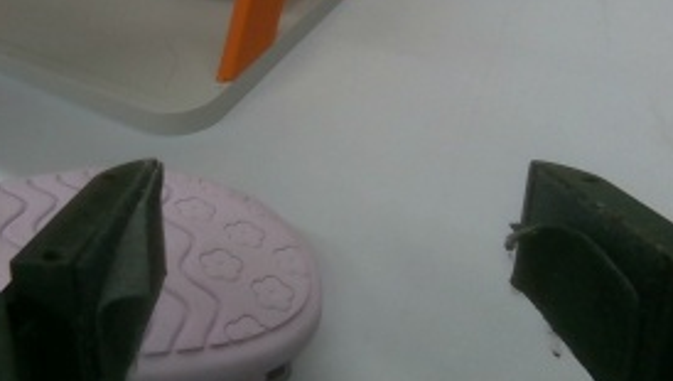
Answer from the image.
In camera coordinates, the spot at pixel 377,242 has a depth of 19 cm.
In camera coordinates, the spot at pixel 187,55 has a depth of 25 cm.
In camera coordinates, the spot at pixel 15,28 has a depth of 26 cm.
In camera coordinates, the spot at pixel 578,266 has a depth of 8 cm.
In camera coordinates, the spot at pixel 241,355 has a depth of 12 cm.
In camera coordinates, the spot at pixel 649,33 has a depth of 29 cm.
